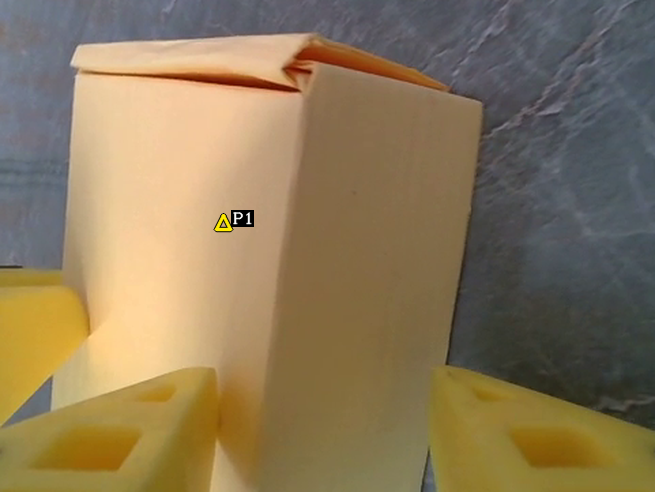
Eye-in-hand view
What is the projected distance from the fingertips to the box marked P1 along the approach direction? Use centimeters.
1.3 centimetres.
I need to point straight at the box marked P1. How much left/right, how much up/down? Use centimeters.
Left by 1.8 centimetres, up by 2.7 centimetres.
